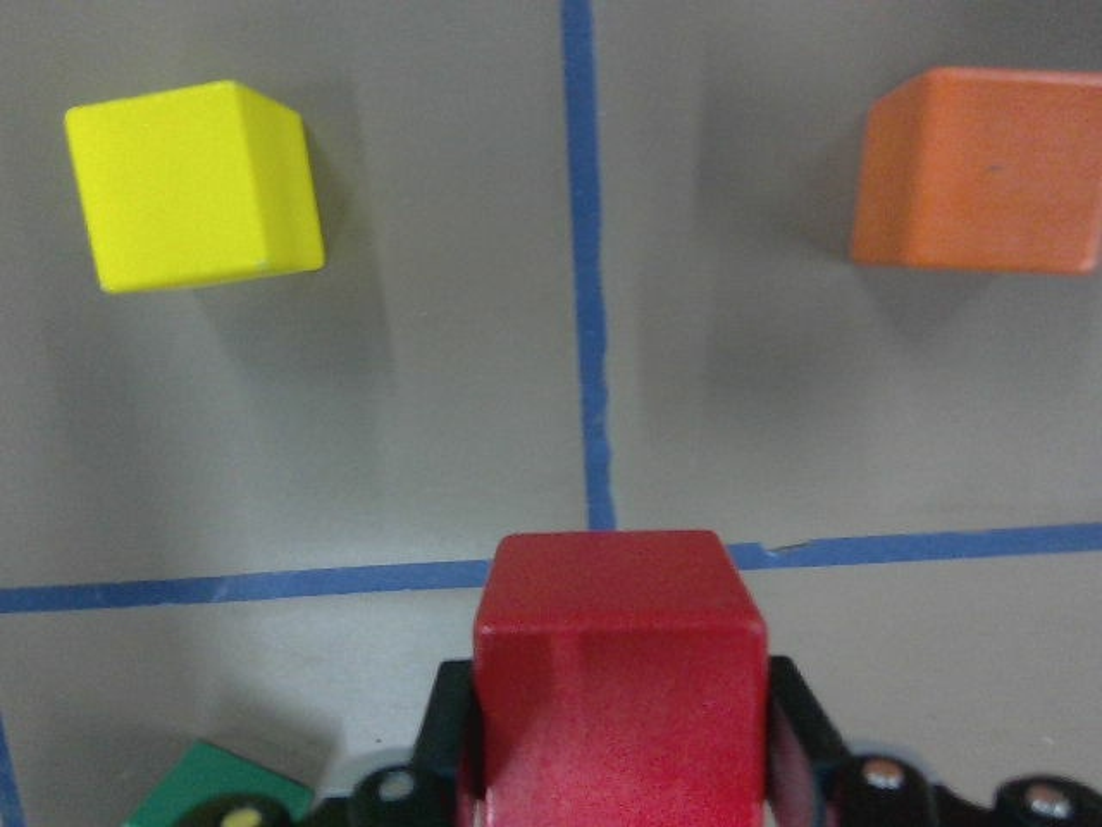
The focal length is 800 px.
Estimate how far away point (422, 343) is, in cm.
26.6
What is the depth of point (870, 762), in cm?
11.4
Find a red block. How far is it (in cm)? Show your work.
Location: (622, 665)
Edges: (476, 678), (767, 678)
Size in pixels = 767 - 476 = 291 px
Physical size: about 4.9 cm
Distance from the camera = focal length * physical size / size in pixels = 800 * 4.9 / 291 = 13.5 cm
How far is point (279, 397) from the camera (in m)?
0.272
